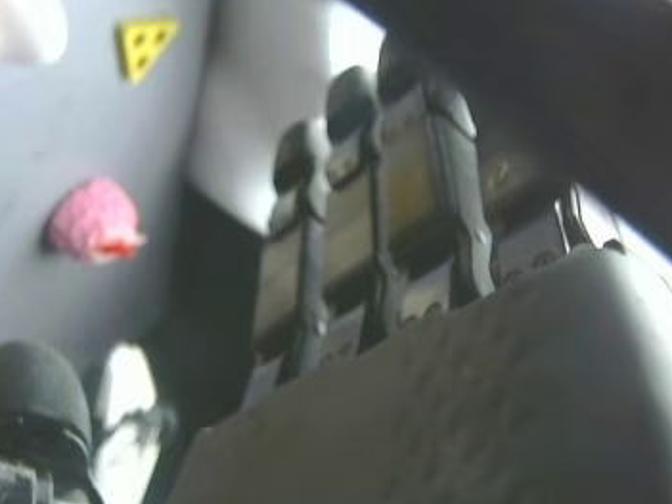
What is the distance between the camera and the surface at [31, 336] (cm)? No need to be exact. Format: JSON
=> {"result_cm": 55}
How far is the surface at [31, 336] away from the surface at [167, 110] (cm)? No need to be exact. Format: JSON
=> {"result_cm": 25}
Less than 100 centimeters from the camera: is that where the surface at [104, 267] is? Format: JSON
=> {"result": true}
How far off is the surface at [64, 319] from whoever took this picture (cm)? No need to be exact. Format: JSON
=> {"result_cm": 59}
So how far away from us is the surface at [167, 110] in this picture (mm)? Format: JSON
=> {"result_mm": 491}
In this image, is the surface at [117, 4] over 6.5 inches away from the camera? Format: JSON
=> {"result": true}
